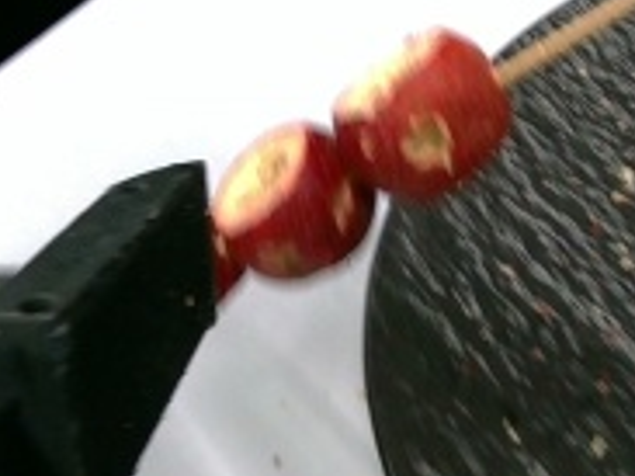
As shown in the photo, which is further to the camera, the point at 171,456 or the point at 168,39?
the point at 168,39

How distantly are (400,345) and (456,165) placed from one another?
6.3cm

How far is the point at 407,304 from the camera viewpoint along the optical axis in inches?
7.27

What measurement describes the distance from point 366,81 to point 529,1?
159 millimetres

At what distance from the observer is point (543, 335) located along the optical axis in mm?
170

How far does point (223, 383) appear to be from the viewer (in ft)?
0.751

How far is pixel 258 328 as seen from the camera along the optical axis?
9.26 inches

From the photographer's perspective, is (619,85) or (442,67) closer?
(442,67)

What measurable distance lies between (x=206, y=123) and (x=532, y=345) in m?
0.191

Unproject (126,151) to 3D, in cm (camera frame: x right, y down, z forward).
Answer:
(-8.0, -3.8, 33.6)

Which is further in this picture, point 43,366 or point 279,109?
point 279,109

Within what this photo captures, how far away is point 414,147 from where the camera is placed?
0.126 meters

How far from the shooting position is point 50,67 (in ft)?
1.411

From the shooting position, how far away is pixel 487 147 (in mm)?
128

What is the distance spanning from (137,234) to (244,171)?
66 mm

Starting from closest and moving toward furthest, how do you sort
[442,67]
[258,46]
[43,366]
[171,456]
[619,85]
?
[43,366], [442,67], [619,85], [171,456], [258,46]

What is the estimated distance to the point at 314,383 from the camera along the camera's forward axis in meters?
0.212

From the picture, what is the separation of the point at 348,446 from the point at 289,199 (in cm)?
8.4

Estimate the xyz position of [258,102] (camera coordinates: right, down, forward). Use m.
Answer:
(-0.023, -0.055, 0.309)

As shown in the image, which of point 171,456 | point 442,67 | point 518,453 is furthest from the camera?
point 171,456

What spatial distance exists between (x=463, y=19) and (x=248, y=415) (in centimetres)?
16.1

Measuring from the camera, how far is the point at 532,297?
0.176 metres

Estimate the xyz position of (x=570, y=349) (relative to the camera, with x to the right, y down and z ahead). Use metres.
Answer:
(0.057, 0.025, 0.165)
